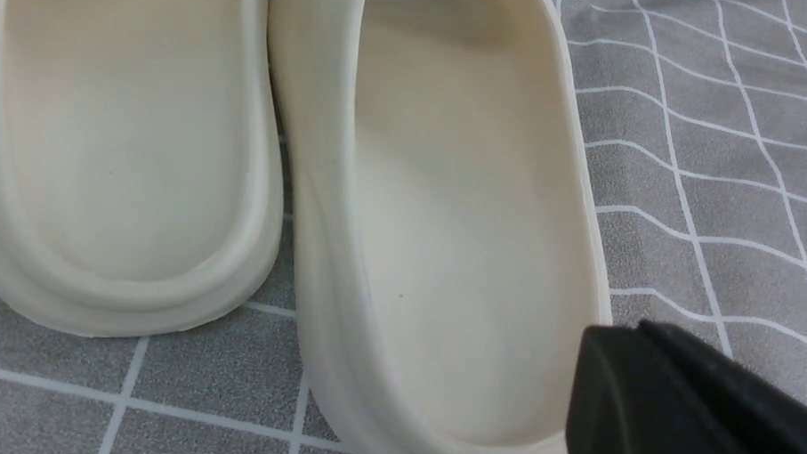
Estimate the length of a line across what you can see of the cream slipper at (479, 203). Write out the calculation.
Real size ≈ 9.7 cm
Edges: (293, 222), (592, 192)
Size in the image = √((592 − 293)² + (222 − 192)²) = 301 px
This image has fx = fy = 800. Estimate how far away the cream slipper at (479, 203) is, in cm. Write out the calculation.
Depth = focal length × real size / size in the image = 800 × 9.7 / 301 = 25.8 cm
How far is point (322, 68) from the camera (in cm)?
26.5
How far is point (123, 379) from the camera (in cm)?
22.3
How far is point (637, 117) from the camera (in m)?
0.356
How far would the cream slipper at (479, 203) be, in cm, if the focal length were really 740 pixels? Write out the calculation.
Depth = focal length × real size / size in the image = 740 × 9.7 / 301 = 23.8 cm
